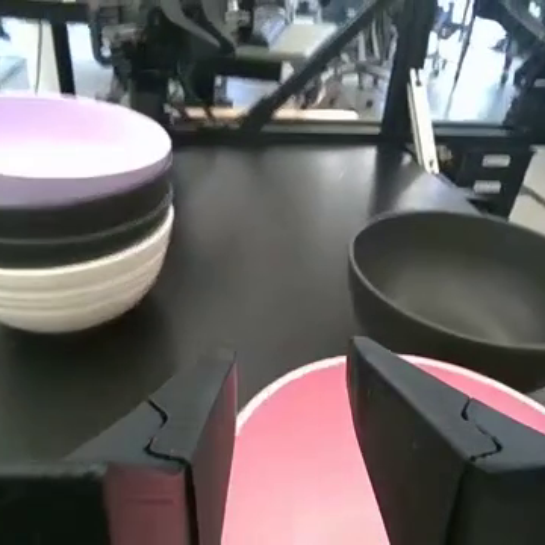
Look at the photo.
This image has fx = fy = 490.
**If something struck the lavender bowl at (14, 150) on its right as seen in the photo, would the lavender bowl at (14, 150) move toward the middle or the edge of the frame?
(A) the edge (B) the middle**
(A) the edge

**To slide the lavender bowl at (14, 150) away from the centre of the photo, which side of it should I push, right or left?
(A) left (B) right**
(B) right

